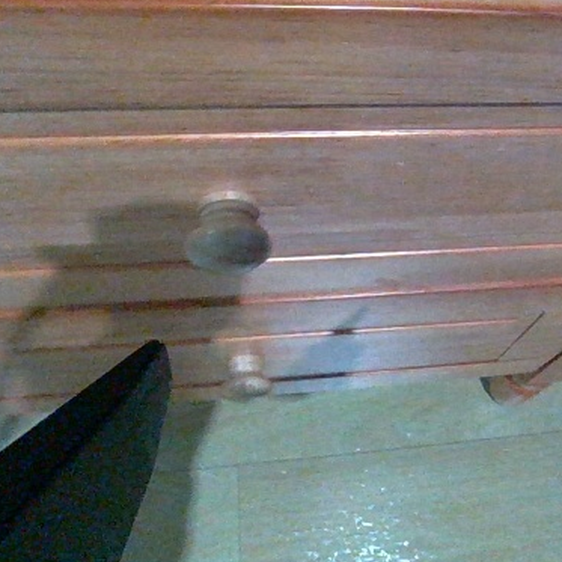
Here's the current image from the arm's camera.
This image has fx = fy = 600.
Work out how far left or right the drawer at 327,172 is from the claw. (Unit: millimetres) Left by 16 millimetres
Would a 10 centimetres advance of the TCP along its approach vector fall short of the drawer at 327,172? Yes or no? No
